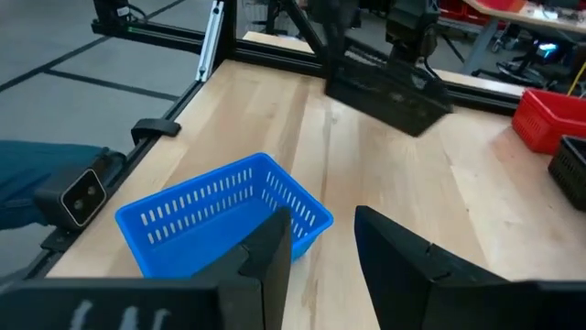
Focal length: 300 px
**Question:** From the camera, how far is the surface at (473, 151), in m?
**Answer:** The surface at (473, 151) sits about 0.486 metres away.

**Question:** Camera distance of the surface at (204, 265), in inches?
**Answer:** The surface at (204, 265) sits about 10.8 inches away.

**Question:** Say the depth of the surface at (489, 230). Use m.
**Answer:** I'd estimate 0.359 metres.

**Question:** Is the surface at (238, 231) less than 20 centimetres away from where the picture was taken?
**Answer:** no

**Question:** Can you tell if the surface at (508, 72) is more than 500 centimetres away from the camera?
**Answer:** no

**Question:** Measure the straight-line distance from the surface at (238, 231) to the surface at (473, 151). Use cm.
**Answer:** Roughly 40.6 centimetres.

